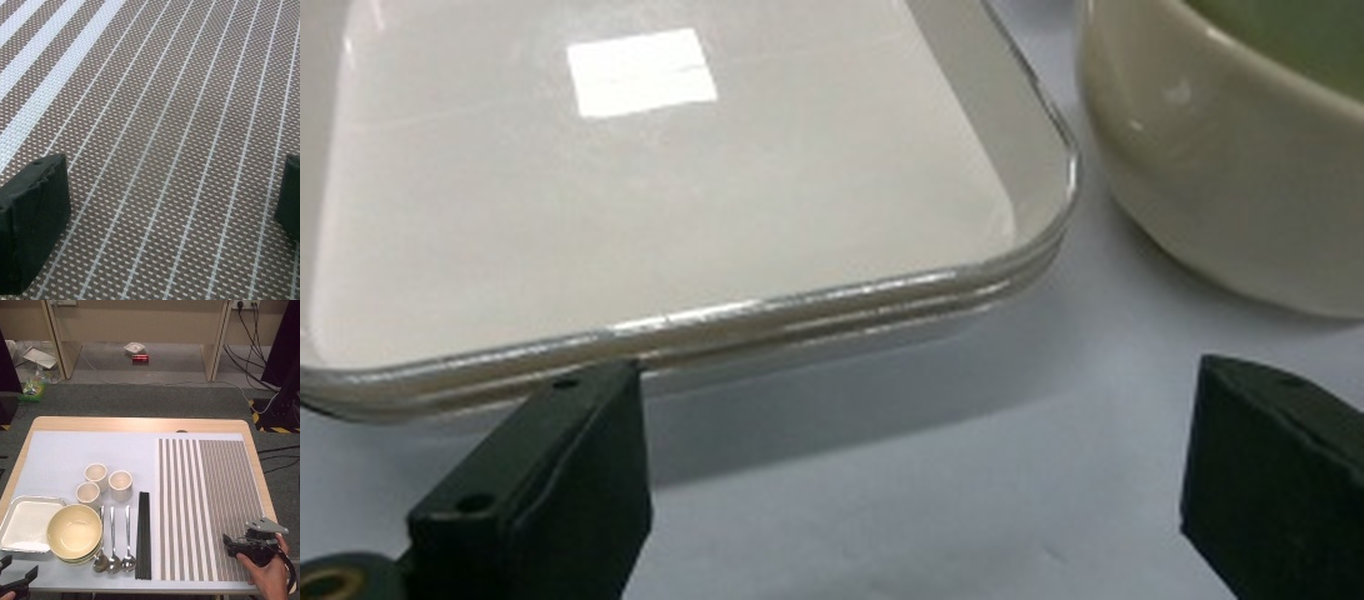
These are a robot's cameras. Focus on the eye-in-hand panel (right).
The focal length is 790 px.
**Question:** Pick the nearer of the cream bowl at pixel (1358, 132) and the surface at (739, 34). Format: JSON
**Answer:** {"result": "cream bowl at pixel (1358, 132)"}

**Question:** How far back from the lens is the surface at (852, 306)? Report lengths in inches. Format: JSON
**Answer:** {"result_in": 5.4}

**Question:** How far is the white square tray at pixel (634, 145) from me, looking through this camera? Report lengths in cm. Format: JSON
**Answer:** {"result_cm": 18.5}

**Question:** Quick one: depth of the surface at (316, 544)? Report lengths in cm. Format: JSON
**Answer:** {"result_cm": 13.3}

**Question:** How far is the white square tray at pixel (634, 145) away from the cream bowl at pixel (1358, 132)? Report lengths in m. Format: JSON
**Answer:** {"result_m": 0.142}

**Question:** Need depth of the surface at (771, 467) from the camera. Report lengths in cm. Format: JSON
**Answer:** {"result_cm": 14.5}

